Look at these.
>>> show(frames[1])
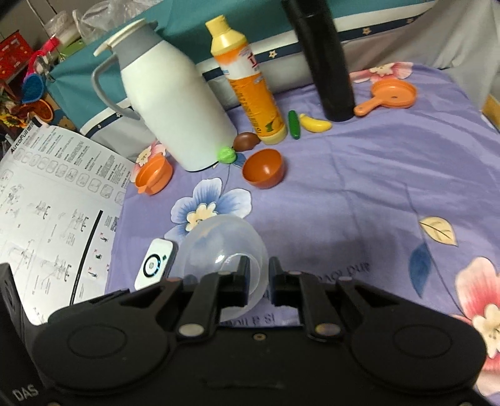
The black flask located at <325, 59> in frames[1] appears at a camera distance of 0.29 meters.
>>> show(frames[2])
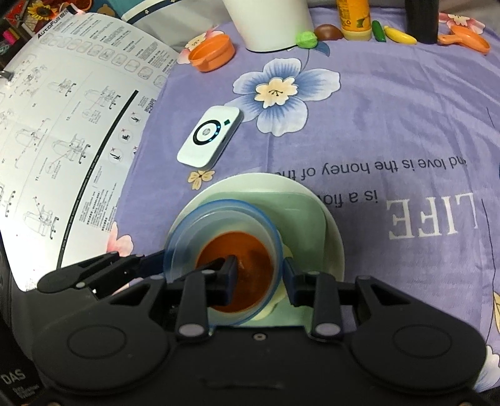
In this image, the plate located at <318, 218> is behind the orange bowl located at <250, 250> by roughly 0.04 meters.
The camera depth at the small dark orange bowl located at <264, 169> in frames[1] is 0.36 meters.
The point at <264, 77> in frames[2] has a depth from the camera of 0.33 meters.
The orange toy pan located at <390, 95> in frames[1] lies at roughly 0.35 meters from the camera.
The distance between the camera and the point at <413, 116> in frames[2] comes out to 0.22 meters.
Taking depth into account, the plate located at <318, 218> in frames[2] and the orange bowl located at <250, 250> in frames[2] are 0.07 meters apart.
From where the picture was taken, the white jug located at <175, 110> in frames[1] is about 0.35 meters away.
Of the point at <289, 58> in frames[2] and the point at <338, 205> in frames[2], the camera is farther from the point at <289, 58> in frames[2].
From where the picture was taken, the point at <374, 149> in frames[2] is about 0.22 meters away.
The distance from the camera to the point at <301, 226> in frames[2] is 0.20 meters.
